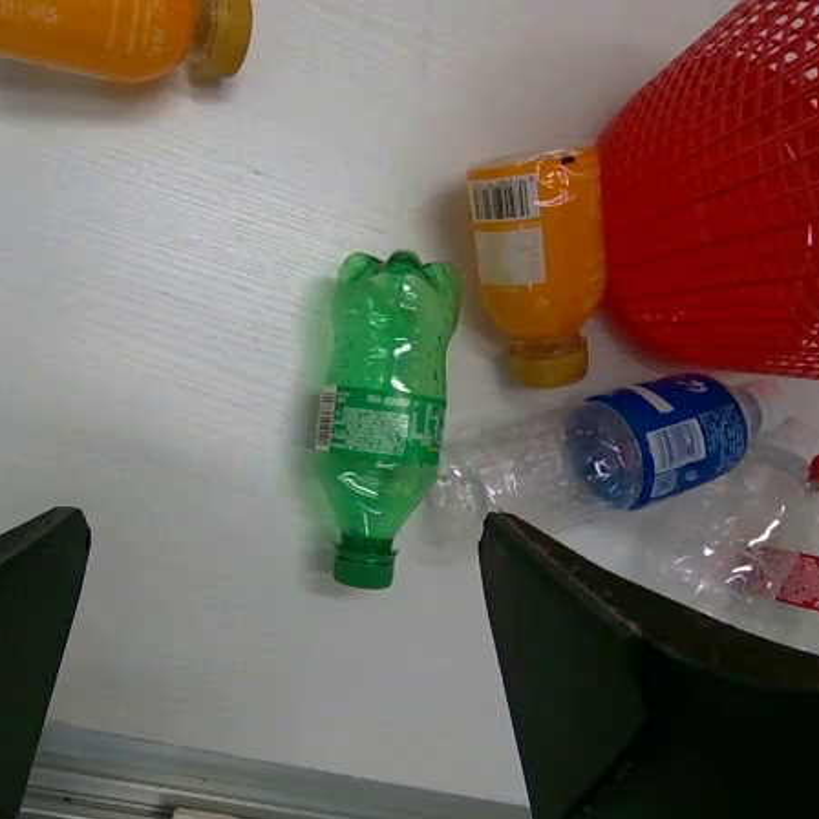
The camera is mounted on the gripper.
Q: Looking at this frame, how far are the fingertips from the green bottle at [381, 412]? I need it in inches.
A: 7.1 in in a straight line.
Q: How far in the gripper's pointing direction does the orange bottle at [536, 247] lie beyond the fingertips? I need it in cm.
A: Around 20.2 cm to go.
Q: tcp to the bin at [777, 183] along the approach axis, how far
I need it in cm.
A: 18.0 cm in the pointing direction.
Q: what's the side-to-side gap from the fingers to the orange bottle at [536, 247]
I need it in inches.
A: That's 4.4 in right.
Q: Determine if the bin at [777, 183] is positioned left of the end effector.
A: No
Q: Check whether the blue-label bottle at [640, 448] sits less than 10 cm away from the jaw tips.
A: No
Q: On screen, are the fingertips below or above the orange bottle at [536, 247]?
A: The fingertips appear below the orange bottle at [536, 247] in the 2D image.
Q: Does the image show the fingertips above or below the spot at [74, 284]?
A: In the image, the fingertips are below the spot at [74, 284].
